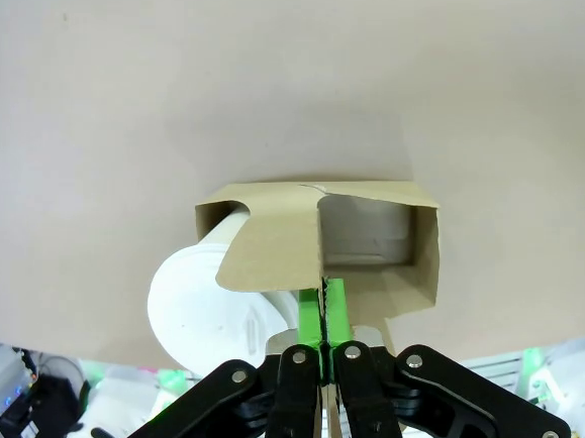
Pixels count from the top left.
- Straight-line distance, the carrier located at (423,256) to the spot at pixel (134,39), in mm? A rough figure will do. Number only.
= 354
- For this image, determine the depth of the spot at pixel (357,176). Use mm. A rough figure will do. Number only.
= 334
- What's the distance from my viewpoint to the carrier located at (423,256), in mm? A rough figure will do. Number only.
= 320
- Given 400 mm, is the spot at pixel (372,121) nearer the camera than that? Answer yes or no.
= yes
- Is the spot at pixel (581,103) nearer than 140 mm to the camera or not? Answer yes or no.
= no
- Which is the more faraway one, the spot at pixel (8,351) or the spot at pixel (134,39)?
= spot at pixel (8,351)
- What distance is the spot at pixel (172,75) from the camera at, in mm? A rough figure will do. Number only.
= 325
